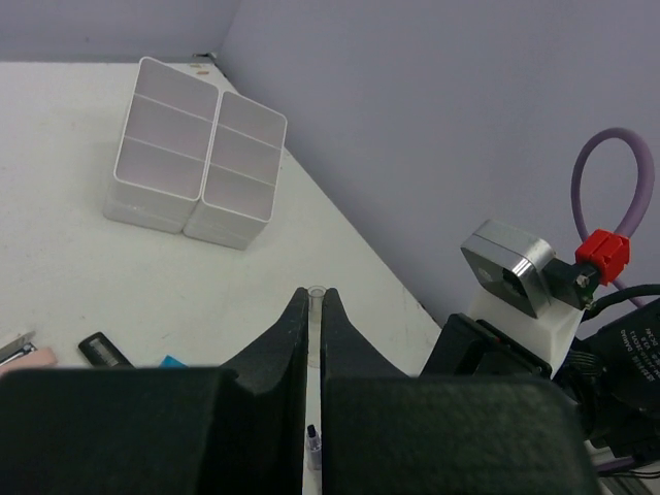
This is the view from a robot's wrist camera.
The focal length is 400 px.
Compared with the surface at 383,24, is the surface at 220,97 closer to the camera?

Yes.

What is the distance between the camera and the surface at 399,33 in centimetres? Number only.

63.4

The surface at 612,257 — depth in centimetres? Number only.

17.7

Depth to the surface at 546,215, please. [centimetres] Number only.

60.6

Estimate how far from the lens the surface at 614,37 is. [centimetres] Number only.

49.5

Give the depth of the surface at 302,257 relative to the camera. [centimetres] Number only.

62.5

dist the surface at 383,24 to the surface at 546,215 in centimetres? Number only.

39.6

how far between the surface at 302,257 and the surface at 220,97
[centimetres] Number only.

25.4

